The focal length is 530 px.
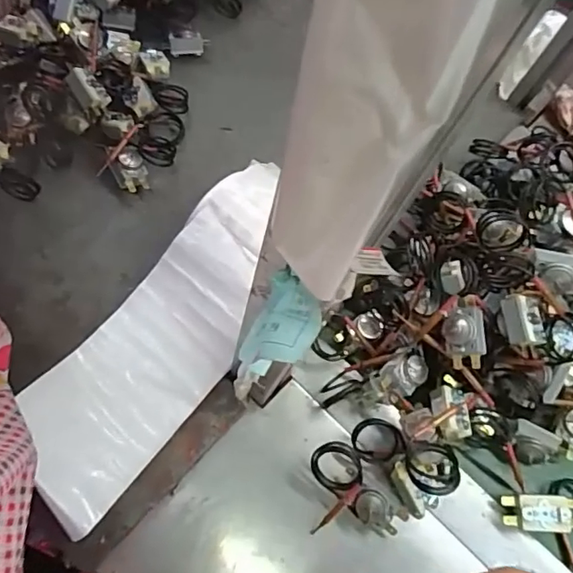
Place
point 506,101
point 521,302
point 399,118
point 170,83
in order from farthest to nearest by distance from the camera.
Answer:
1. point 506,101
2. point 170,83
3. point 521,302
4. point 399,118

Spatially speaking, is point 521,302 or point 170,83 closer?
point 521,302

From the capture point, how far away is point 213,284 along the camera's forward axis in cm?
46.0

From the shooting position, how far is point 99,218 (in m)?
0.51

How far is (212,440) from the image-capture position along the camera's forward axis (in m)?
0.45

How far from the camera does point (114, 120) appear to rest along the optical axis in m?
0.51

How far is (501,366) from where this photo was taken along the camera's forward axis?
1.564 ft

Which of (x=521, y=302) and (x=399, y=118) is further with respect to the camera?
(x=521, y=302)

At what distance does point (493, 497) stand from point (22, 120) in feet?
1.82

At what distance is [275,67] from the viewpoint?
60.9cm

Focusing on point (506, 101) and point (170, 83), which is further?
point (506, 101)

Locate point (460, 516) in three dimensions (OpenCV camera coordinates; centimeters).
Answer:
(14.6, 19.4, 47.1)

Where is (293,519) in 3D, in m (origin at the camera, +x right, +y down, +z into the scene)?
(0.005, 0.193, 0.456)

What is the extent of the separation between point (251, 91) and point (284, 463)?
0.40 m

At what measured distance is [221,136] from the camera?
22.41 inches

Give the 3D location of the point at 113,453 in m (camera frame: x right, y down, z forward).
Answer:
(-0.135, 0.130, 0.416)

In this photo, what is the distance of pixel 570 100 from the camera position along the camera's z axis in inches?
25.12

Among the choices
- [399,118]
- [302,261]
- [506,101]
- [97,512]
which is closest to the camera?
[399,118]

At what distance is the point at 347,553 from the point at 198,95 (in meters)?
0.47

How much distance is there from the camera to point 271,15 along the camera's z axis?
0.64 m

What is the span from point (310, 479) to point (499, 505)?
0.538ft

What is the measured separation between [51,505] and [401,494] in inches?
10.83

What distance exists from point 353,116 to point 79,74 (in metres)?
0.47
